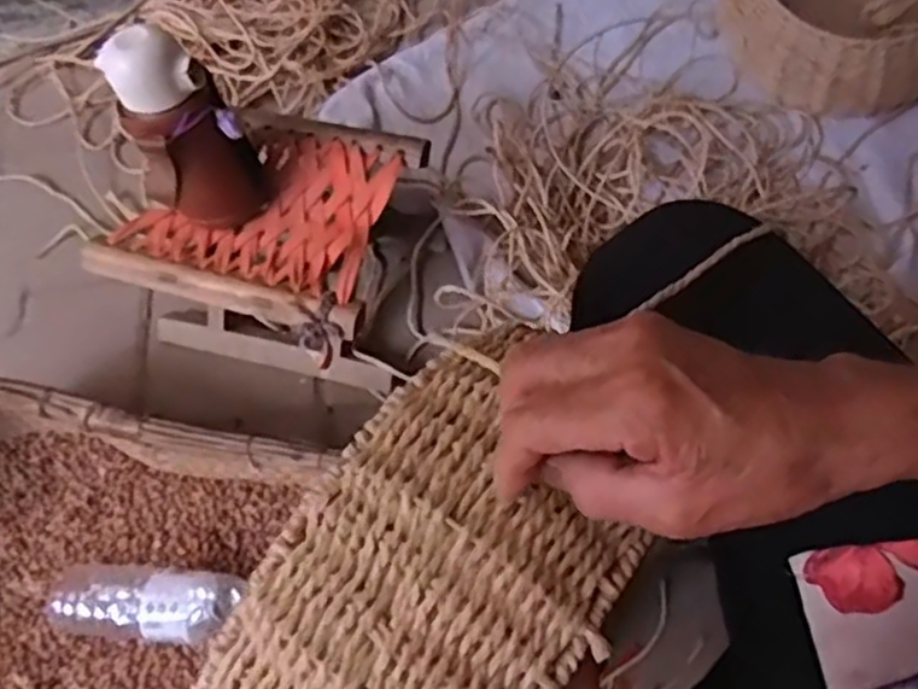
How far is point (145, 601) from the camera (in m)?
0.766
